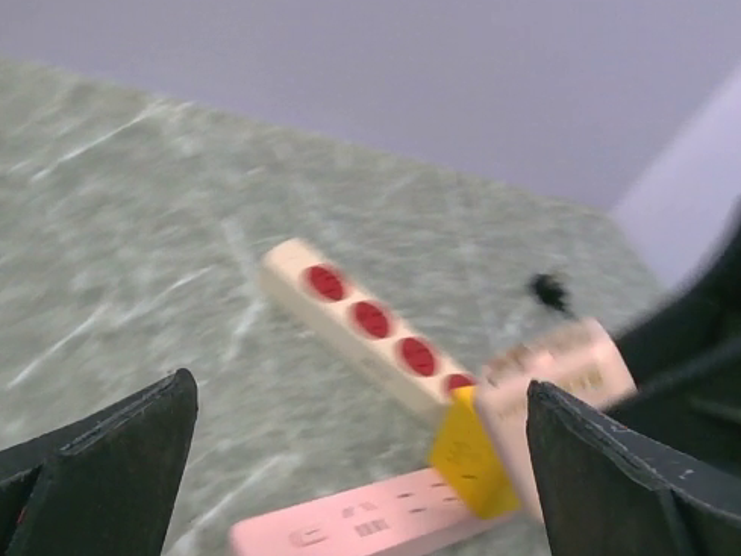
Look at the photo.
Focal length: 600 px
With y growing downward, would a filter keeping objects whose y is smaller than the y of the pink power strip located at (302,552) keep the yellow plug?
yes
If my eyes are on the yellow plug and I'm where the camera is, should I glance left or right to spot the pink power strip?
left
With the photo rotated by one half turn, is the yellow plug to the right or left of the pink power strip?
left
